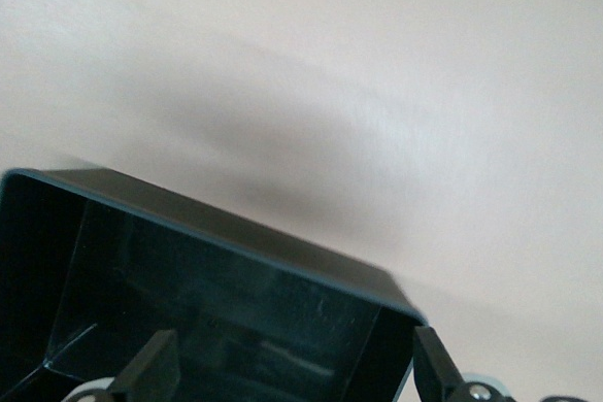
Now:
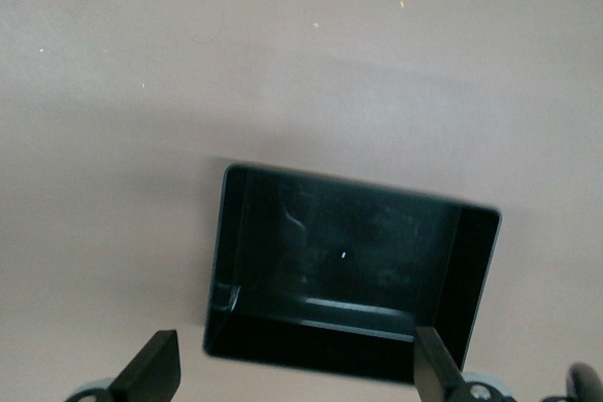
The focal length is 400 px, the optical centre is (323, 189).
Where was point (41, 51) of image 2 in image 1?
out of view
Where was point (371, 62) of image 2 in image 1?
[292, 54]
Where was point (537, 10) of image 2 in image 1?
[546, 23]
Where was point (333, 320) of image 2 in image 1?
out of view
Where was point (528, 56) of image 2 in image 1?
[522, 87]
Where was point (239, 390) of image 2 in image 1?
out of view
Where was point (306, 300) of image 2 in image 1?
hidden
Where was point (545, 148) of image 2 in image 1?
[525, 225]
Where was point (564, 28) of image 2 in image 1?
[582, 56]
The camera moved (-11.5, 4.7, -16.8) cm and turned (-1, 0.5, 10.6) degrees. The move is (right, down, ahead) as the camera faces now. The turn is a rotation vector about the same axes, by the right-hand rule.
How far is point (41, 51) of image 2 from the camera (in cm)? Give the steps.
Match in image 1: out of view, so can't triangulate
Estimated depth ≈ 51.6 cm
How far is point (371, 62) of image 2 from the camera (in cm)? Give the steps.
Match in image 1: (292, 54)
Lens distortion: small
With the camera's turn undone = (292, 54) rotated by (1, -0.5, -10.6) degrees = (263, 54)
Disparity in x = 263 - 371 = -108 px
Pixels from centre = 263 - 323 = -60 px
Depth = (focal length × move right - pixels from centre × move ahead) / disparity = (400 × (-11.5) - (-60) × (-16.8)) / (-108) = (-4600 - 1008) / (-108) = -5608 / (-108) = 51.9 cm
